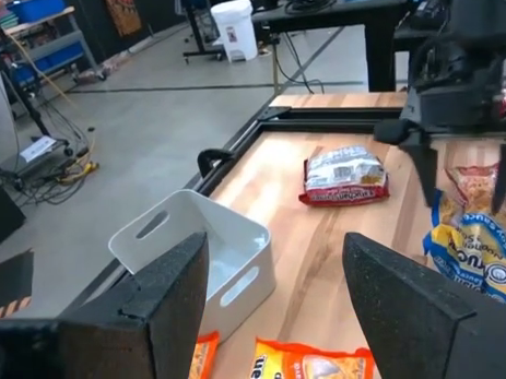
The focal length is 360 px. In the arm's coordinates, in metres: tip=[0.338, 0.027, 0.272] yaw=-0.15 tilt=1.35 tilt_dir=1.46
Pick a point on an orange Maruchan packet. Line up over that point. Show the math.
Orange Maruchan packet: at (283, 360)
Where the gripper would land: below the picture
Gap right in the picture ~ -0.024 m
Gap up in the picture ~ 0.108 m
Picture right, in the arm's axes = (cos(yaw), sin(yaw)) = (cos(-0.15), sin(-0.15)) = (0.989, -0.149)
Picture up, in the arm's axes = (-sin(yaw), cos(yaw)) = (0.149, 0.989)
Move = gap right * picture right + gap up * picture up = -0.024 * (0.989, -0.149) + 0.108 * (0.149, 0.989) = (-0.008, 0.110) m
Target = tip + move = (0.338, 0.027) + (-0.008, 0.110) = (0.330, 0.137) m
Length of the move = sqrt((-0.008)**2 + 0.110**2) = 0.110 m
Lined up before moving (within 0.02 m)? 0.110 >= 0.02, so no
